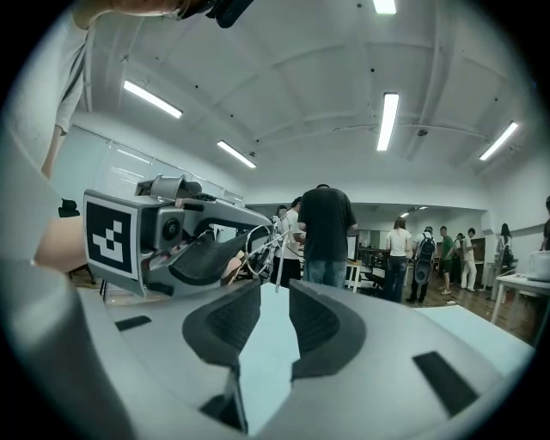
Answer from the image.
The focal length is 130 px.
What's the camera's distance to the spot at pixel [271, 184]?

4.50 metres

What's the camera's distance to the spot at pixel [284, 190]?

4.17 metres

What's the camera's distance to the spot at pixel [298, 186]?

3.93 metres

What's the camera's distance to the spot at pixel [232, 192]?

4.66 metres

What's the camera's distance to the spot at pixel [261, 163]?

4.73 metres

What's the camera's distance to the spot at pixel [357, 268]?

1.83 metres

How far is the spot at pixel [271, 184] located from the spot at pixel [298, 186]?

1.03 metres

What is the distance between the camera and the spot at pixel [277, 100]?

2.18 metres

